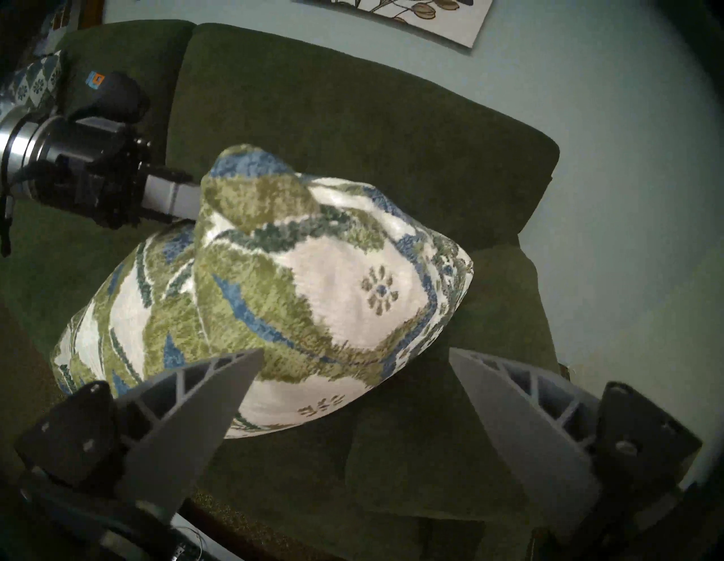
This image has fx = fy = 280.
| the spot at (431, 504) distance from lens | 28cm |
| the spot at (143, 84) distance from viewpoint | 64cm |
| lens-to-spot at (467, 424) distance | 30cm |
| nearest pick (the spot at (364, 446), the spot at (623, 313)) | the spot at (364, 446) |
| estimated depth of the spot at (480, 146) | 55cm |
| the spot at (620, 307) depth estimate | 102cm |
